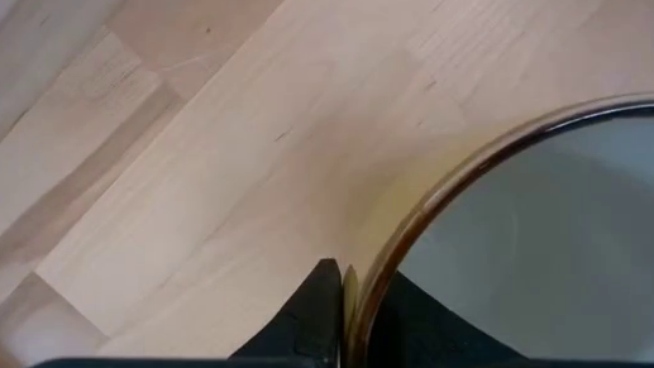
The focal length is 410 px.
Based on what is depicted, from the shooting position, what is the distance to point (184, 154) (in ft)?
0.58

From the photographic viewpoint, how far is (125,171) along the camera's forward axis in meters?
0.18

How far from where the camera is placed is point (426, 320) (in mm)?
70

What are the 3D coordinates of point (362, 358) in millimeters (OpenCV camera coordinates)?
(7, 35, 80)

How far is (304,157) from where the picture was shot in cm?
18.0

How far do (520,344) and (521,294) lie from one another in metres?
0.03

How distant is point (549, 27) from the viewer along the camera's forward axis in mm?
178

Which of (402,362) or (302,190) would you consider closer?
(402,362)

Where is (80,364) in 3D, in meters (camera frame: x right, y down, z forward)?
(-0.022, 0.016, 0.034)

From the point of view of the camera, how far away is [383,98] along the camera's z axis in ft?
0.59

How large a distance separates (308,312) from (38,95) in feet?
0.55

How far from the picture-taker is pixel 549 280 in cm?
19.0

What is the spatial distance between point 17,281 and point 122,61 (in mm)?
113

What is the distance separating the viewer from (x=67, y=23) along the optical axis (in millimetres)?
170

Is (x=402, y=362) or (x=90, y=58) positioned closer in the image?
(x=402, y=362)

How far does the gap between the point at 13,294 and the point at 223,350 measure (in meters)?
0.10

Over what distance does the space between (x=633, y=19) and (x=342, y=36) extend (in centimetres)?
12.3

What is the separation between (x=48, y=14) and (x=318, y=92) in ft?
0.39

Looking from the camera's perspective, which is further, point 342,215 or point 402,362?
point 342,215

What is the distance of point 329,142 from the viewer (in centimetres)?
18.0

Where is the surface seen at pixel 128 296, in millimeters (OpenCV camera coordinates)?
(-92, 52, 183)
